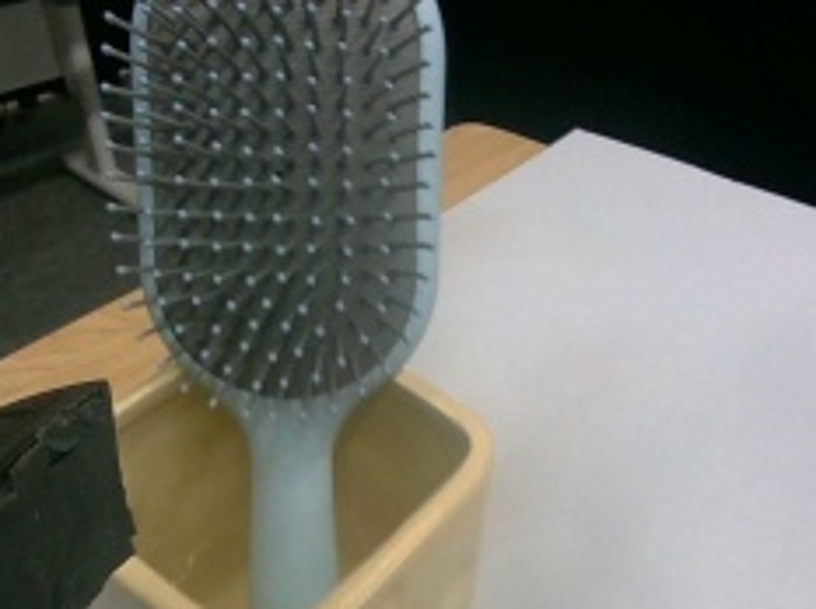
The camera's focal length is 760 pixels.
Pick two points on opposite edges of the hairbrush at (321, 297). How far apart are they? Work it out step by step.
Actual size ≈ 6.5 cm
Edge pixels: (145, 297), (432, 297)
Apparent size = 432 − 145 = 287 px
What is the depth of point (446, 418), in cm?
18.3
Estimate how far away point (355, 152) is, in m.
0.16
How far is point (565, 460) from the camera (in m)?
0.33
